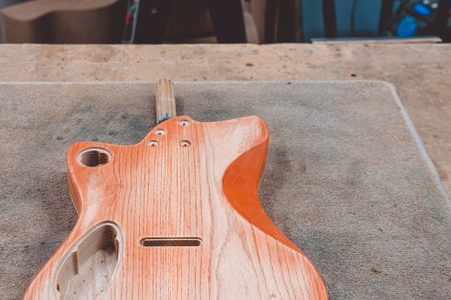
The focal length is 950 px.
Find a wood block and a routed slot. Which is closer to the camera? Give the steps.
Wood block: at (67, 17), depth ≈ 292.7 cm
Routed slot: at (89, 266), depth ≈ 115.4 cm
Depths: 115.4 < 292.7
Closer: routed slot
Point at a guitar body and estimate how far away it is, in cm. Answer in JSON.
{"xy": [175, 268], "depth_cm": 110.7}
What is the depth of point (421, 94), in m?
1.588
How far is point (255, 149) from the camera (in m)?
1.318
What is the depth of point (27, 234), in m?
1.255
